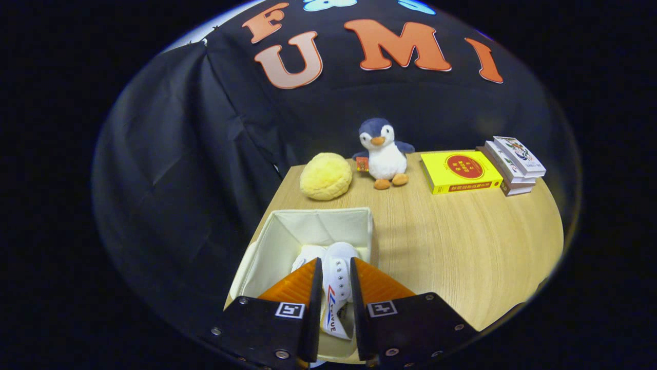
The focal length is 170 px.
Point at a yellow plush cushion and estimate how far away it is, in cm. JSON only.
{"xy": [326, 176], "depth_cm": 45.1}
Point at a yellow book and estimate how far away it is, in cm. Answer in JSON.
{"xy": [460, 171], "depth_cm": 40.1}
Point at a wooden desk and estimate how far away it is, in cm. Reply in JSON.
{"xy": [462, 246], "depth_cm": 27.9}
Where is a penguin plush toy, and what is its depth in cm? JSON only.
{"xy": [384, 153], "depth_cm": 44.1}
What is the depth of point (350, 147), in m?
0.760
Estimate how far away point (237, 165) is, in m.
0.753
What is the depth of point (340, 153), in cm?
81.0
